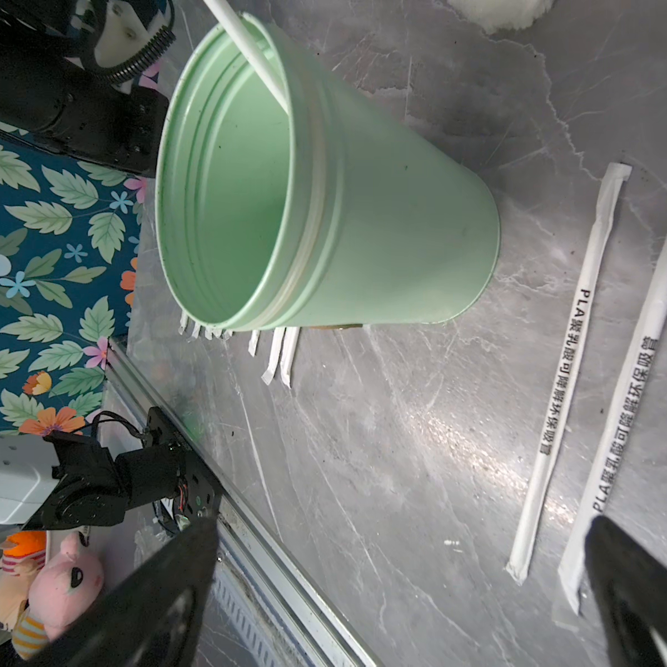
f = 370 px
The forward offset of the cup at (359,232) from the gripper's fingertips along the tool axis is 8 cm.
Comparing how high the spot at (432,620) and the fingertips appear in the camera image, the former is lower.
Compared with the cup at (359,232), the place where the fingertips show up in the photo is lower.
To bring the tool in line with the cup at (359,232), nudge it left.
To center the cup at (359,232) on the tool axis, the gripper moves 1 cm left and 5 cm up.
